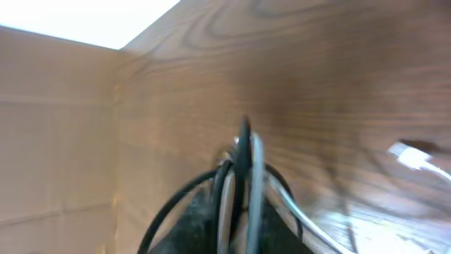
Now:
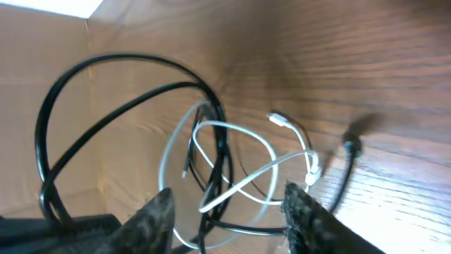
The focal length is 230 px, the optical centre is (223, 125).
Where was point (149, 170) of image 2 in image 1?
[163, 188]
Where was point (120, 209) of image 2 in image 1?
[130, 225]
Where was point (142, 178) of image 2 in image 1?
[156, 196]
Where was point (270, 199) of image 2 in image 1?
hidden
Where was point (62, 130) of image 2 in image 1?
[85, 146]
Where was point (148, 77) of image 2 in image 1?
[171, 106]
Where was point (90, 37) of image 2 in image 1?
[120, 65]
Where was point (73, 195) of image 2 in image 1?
[87, 208]
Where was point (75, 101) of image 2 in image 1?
[99, 121]
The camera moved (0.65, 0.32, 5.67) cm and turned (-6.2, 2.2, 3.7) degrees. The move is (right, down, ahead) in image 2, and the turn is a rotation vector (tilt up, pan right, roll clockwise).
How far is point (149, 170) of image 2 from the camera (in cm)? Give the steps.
Same point in image 1: (163, 188)
Lens distortion: small
With the camera's turn undone = (163, 188) rotated by (6.2, -2.2, -3.7) degrees = (158, 166)
Shift in x = 158 - 149 = 9 px, too small to triangulate
Depth by eye ~ 51.7 cm
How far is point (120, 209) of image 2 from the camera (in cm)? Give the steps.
Same point in image 1: (130, 225)
Lens distortion: small
With the camera's turn undone = (130, 225) rotated by (6.2, -2.2, -3.7) degrees = (129, 204)
Shift in x = 129 - 120 = 9 px, too small to triangulate
Depth by eye ~ 71.5 cm
